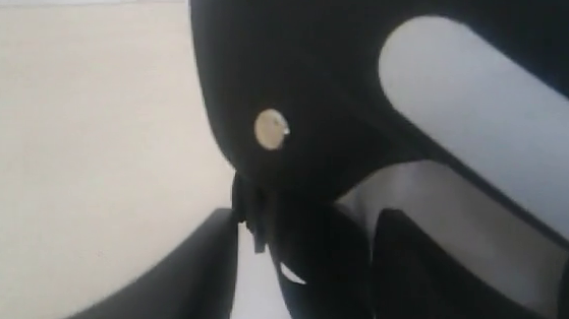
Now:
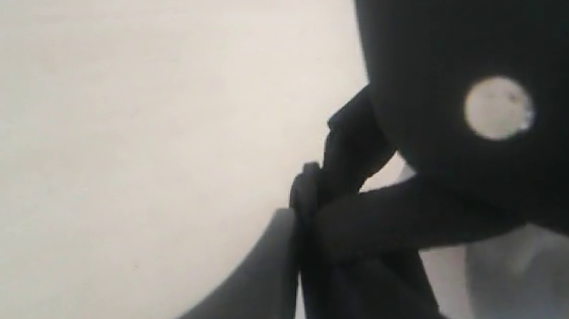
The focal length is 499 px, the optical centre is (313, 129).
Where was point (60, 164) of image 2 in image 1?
[35, 166]
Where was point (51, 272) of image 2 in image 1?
[22, 258]
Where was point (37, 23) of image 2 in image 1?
[20, 45]
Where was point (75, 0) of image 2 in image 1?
[56, 24]
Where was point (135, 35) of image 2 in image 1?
[110, 54]
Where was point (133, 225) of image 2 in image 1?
[98, 219]
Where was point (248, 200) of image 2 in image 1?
[206, 199]
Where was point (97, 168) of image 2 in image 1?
[68, 170]
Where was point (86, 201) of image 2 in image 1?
[56, 198]
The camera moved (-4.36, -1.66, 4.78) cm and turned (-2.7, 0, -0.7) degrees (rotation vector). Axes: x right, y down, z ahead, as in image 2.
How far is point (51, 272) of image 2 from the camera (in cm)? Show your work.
Same point in image 1: (22, 258)
Lens distortion: small
With the camera's turn undone = (22, 258) rotated by (2.7, 0, 0.7) degrees = (24, 230)
Parallax in y = 230 - 272 = -42 px
Pixels from centre = 230 - 129 = 101 px
Depth = (focal length * move down - pixels from centre * move ahead) / parallax = (499 * (-1.66) - 101 * 4.78) / (-42) = (-828.34 - 482.78) / (-42) = -1311.12 / (-42) = 31.2 cm
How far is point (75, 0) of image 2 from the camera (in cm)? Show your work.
Same point in image 1: (56, 24)
Lens distortion: small
With the camera's turn undone = (56, 24) rotated by (2.7, 0, 0.7) degrees = (55, -4)
Parallax in x = 55 - 75 = -20 px
Pixels from centre = 55 - 313 = -258 px
Depth = (focal length * move right - pixels from centre * move ahead) / parallax = (499 * (-4.36) - (-258) * 4.78) / (-20) = (-2175.64 - (-1233.24)) / (-20) = -942.4 / (-20) = 47.1 cm
